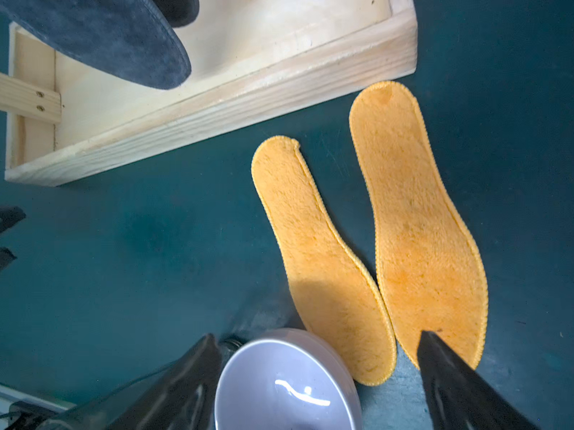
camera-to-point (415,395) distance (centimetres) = 19.2
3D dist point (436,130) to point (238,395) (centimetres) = 26.7
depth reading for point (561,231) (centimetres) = 15.3
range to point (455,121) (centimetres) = 18.8
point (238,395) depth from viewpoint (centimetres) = 20.9
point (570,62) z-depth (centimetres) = 15.4
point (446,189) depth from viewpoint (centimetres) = 18.8
